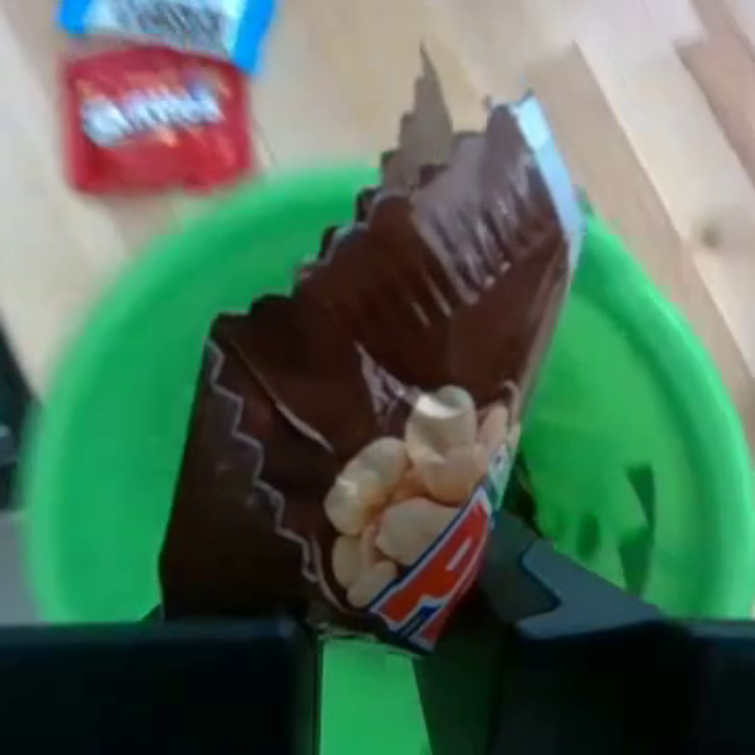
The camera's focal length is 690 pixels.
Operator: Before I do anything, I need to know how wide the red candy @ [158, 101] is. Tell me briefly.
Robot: 3.1 inches or so.
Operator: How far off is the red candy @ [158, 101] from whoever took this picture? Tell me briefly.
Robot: The depth is 11.4 inches.
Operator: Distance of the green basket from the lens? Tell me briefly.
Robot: Approximately 7.0 inches.
